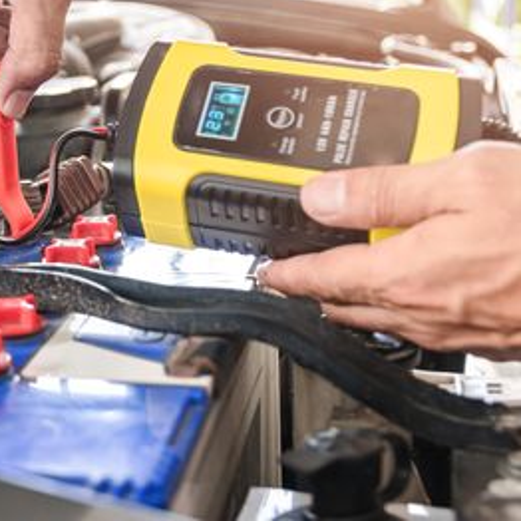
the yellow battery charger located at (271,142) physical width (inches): 4.1
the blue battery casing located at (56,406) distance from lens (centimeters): 84.4
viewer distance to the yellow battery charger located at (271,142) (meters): 0.961
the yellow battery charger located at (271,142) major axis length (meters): 0.188
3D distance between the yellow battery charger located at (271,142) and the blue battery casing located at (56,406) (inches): 8.0
